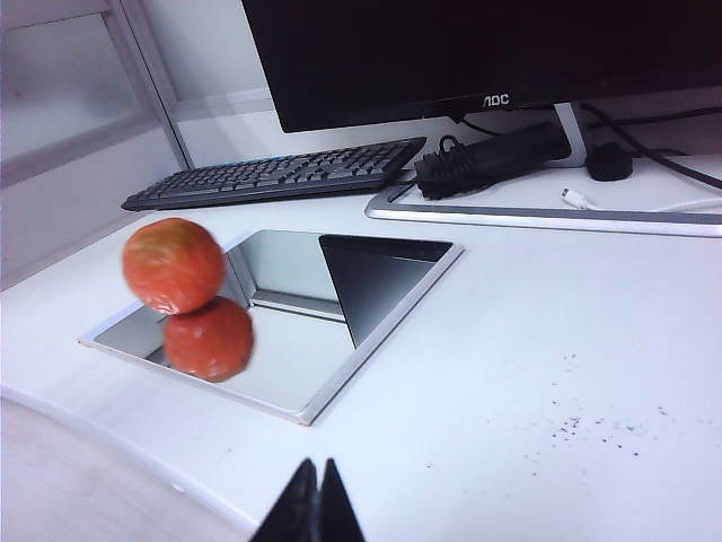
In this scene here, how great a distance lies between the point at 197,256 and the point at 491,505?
0.272 metres

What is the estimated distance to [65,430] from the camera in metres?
0.328

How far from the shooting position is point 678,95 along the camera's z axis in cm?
47.3

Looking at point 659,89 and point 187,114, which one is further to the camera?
point 187,114

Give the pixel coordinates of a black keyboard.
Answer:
(276, 172)

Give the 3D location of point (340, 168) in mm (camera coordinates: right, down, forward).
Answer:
(-32, -119, 605)

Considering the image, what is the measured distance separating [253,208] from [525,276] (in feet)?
1.276

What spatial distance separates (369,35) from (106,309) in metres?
0.346

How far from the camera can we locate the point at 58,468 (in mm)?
298

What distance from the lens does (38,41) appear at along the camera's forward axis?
74.9 centimetres

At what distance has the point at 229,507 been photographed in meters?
0.238

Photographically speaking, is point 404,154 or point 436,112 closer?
point 436,112

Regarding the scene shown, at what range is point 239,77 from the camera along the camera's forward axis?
2.839ft

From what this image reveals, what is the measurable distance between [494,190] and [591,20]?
170mm

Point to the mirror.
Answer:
(310, 351)

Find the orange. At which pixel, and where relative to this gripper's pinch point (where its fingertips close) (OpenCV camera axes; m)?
(173, 265), offset (-0.134, -0.040, 0.283)

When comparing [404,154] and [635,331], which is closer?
[635,331]

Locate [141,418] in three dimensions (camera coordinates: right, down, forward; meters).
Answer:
(-0.137, 0.090, 0.313)

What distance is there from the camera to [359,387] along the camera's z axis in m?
0.289

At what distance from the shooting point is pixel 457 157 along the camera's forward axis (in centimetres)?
51.0
